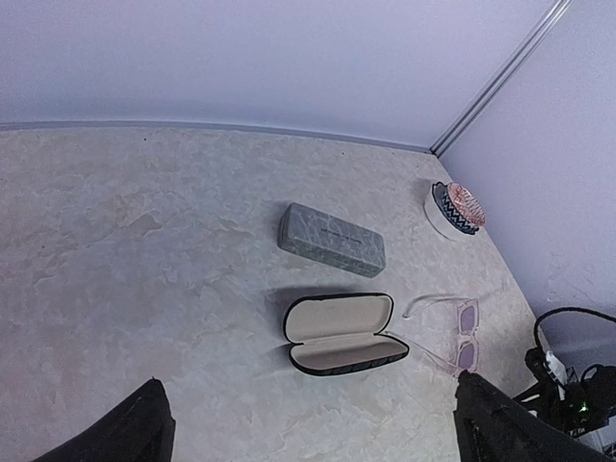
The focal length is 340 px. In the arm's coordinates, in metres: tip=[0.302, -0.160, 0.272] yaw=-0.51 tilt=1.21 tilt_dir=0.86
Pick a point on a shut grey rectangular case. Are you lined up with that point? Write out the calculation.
Shut grey rectangular case: at (332, 240)
Where the gripper would land if it went straight down: (193, 443)
Error right in the picture ≈ 0.147 m
Error up in the picture ≈ 0.277 m
Picture right, in the arm's axes = (cos(yaw), sin(yaw)) = (cos(-0.51), sin(-0.51)) = (0.873, -0.488)
Picture up, in the arm's axes = (-sin(yaw), cos(yaw)) = (0.488, 0.873)
Move = error right × picture right + error up × picture up = 0.147 × (0.873, -0.488) + 0.277 × (0.488, 0.873) = (0.264, 0.170) m
New position = tip + move = (0.302, -0.160) + (0.264, 0.170) = (0.566, 0.010) m
Distance to move = √(0.264² + 0.170²) = 0.314 m
Lined up (within 0.02 m)? 0.314 ≥ 0.02, so no
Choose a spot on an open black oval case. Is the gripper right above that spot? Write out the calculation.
Open black oval case: at (339, 332)
Where the gripper would land if it went straight down: (193, 443)
Error right in the picture ≈ 0.162 m
Error up in the picture ≈ 0.150 m
Picture right, in the arm's axes = (cos(yaw), sin(yaw)) = (cos(-0.51), sin(-0.51)) = (0.873, -0.488)
Picture up, in the arm's axes = (-sin(yaw), cos(yaw)) = (0.488, 0.873)
Move = error right × picture right + error up × picture up = 0.162 × (0.873, -0.488) + 0.150 × (0.488, 0.873) = (0.215, 0.052) m
New position = tip + move = (0.302, -0.160) + (0.215, 0.052) = (0.517, -0.108) m
Distance to move = √(0.215² + 0.052²) = 0.221 m
Lined up (within 0.02 m)? 0.221 ≥ 0.02, so no
